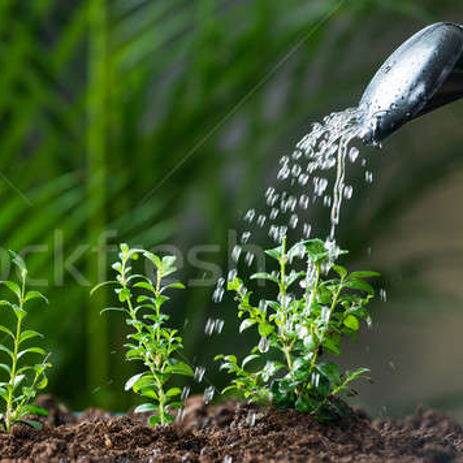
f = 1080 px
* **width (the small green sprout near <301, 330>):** 0.111m
